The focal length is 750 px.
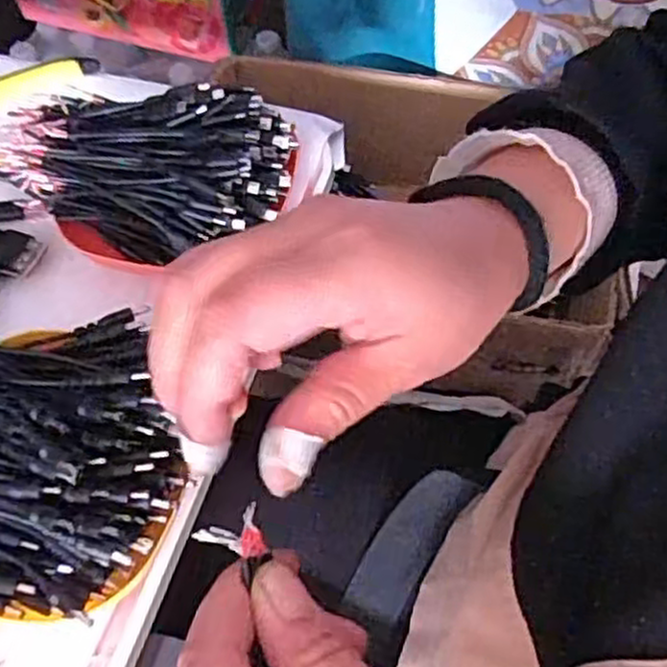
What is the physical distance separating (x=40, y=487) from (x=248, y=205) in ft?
0.619

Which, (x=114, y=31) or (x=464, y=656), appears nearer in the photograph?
(x=464, y=656)

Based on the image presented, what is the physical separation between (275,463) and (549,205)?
6.56 inches

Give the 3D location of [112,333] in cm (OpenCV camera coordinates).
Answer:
(-11.4, -0.2, 40.1)

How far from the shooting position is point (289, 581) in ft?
0.721

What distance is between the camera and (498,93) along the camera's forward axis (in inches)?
30.31

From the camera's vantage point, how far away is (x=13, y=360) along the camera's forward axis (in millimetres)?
374

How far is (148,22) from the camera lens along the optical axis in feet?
3.143

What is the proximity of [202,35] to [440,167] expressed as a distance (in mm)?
721

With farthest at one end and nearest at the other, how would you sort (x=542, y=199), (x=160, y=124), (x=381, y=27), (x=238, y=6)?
(x=238, y=6) → (x=381, y=27) → (x=160, y=124) → (x=542, y=199)

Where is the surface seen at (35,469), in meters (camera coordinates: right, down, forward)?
(-0.128, 0.057, 0.343)

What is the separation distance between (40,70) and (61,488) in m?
0.345

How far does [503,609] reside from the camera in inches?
11.99

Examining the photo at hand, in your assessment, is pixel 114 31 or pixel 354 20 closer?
pixel 354 20

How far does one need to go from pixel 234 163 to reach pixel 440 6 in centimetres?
38.9

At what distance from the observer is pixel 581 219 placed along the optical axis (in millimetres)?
299

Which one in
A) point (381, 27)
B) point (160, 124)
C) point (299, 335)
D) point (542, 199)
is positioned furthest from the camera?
point (381, 27)

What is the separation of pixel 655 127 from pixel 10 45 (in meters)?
0.999

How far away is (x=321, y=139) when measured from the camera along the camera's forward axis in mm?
517

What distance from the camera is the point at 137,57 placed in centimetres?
101.3

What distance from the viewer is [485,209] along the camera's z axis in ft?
0.897

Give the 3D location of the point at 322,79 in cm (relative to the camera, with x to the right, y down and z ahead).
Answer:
(-1.2, -28.2, 80.7)
